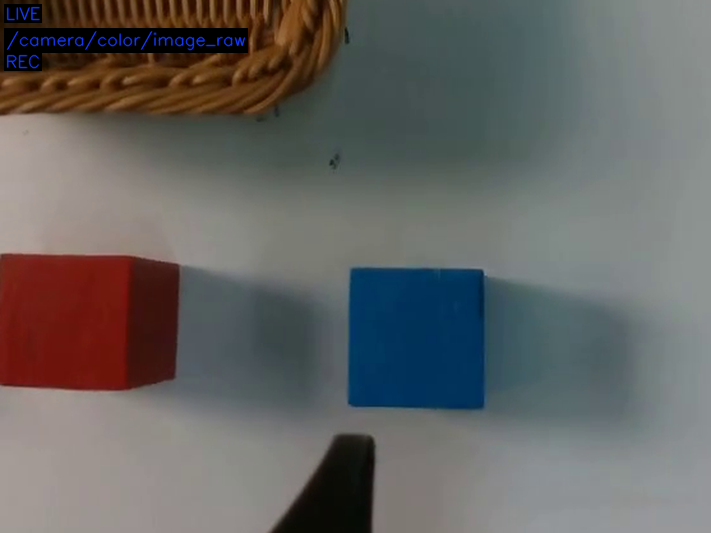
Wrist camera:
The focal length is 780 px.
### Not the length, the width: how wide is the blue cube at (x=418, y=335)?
A grasp on the blue cube at (x=418, y=335) requires a jaw opening of about 4.9 cm.

